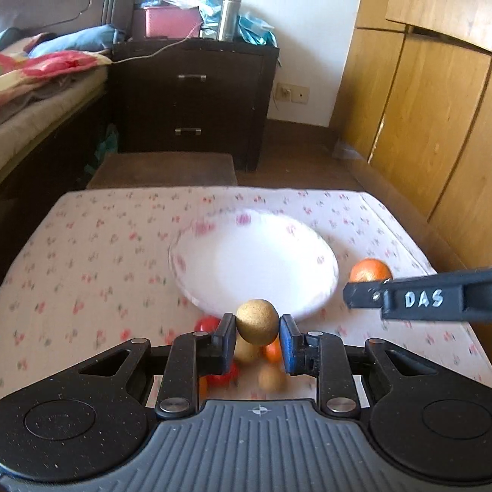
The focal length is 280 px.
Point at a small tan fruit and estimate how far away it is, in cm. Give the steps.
Position in the image: (257, 318)
Edges: (257, 299), (257, 345)
Span in pixels = 345 − 299 = 46 px
Physical span ≈ 2.4 cm
Depth = focal length × physical span ÷ span in pixels = 280 × 2.4 ÷ 46 = 14.6 cm
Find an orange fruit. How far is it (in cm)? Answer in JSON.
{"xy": [370, 268], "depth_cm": 19.8}
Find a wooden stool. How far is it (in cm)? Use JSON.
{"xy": [139, 170], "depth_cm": 48.7}
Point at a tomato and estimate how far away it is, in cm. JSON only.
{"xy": [217, 381], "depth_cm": 21.0}
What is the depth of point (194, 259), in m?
0.31
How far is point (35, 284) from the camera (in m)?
0.25
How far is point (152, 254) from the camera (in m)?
0.33
